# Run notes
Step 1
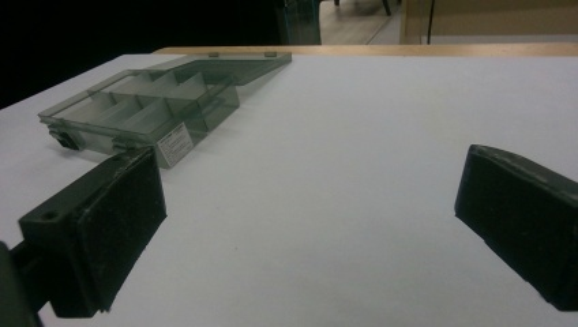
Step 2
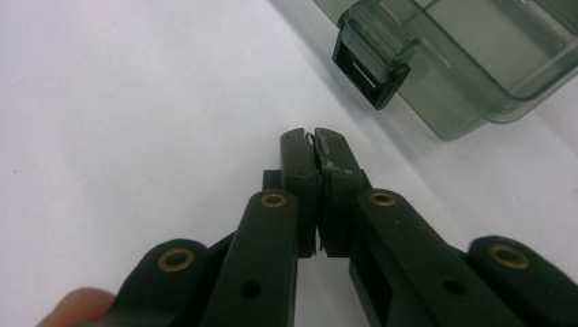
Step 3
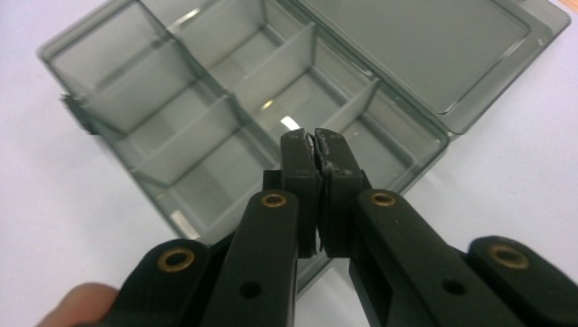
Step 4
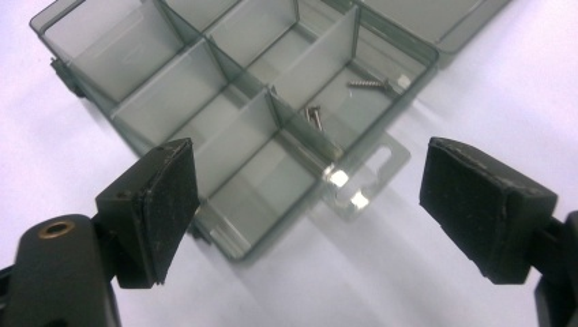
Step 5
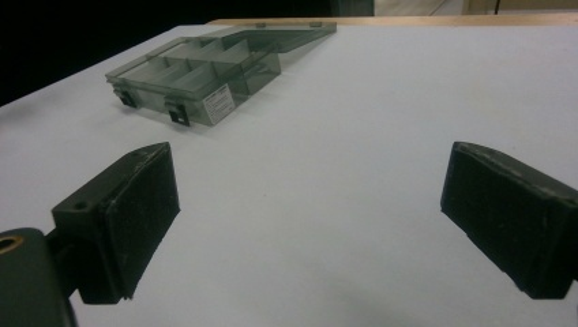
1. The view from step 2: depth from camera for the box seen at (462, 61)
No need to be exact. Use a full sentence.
Measured from the camera, the box seen at (462, 61) is 7 cm away.
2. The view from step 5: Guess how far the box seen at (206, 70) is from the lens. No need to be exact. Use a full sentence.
The box seen at (206, 70) appears at a camera distance of 34 cm.
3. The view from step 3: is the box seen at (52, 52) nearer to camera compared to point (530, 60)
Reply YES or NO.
YES
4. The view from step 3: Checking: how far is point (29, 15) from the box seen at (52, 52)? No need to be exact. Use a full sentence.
As the crow flies, point (29, 15) to the box seen at (52, 52) is 10 cm.
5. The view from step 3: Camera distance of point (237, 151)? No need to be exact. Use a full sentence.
Point (237, 151) appears at a camera distance of 19 cm.
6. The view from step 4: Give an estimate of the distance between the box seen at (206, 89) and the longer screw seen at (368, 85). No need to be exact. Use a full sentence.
The segment joining the box seen at (206, 89) and the longer screw seen at (368, 85) has a length of 10 cm.
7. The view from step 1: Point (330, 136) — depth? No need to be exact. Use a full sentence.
The estimated depth of point (330, 136) from the camera is 27 cm.
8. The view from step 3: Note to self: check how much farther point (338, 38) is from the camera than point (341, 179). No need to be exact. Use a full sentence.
How much farther point (338, 38) is than point (341, 179) from the camera: 9 cm.
